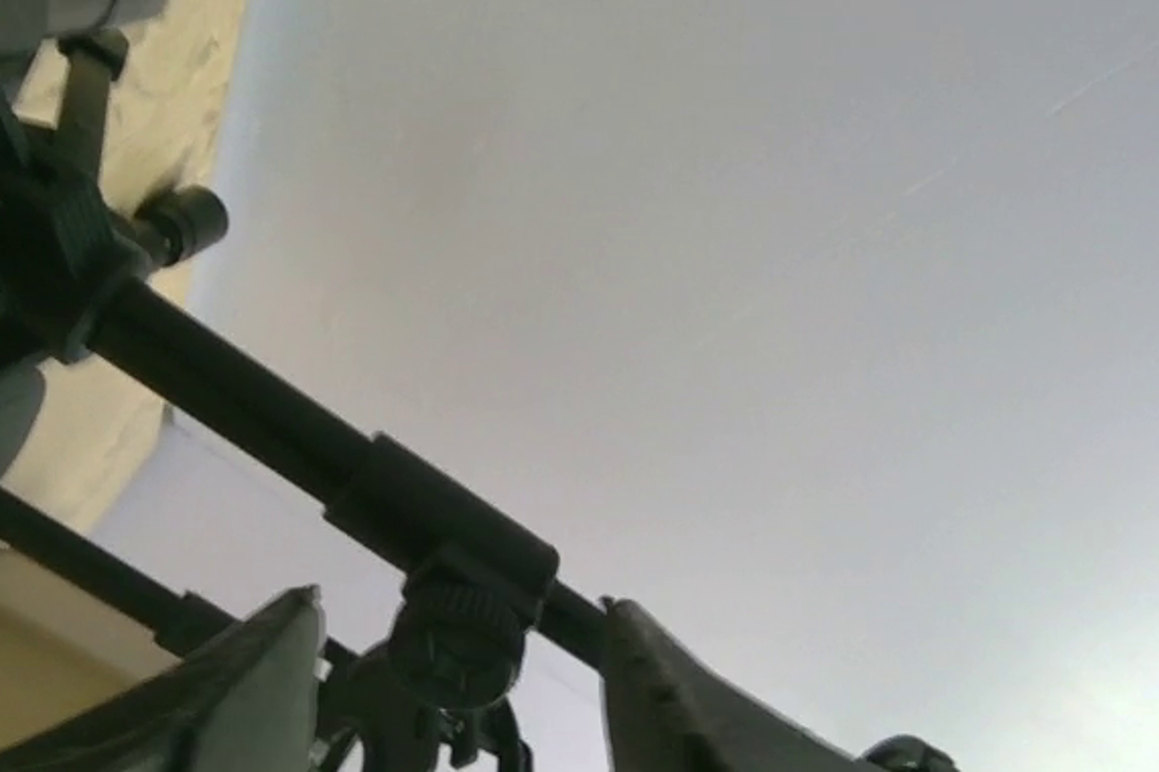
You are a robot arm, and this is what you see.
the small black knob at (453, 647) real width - 2.1 centimetres
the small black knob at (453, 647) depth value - 13.8 centimetres
